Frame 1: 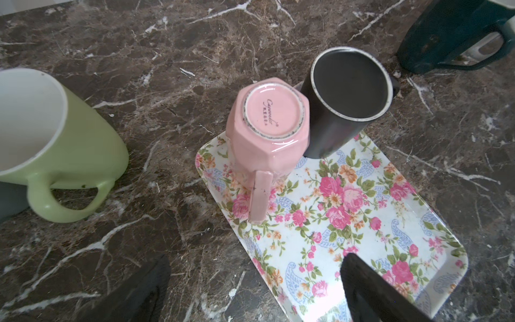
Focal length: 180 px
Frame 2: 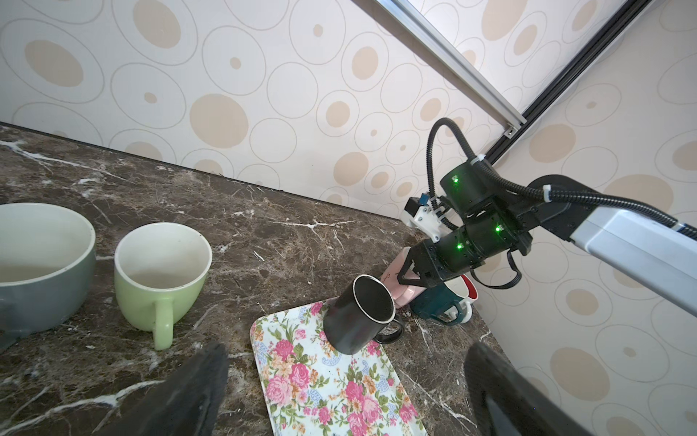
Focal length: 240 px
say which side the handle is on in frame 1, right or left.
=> left
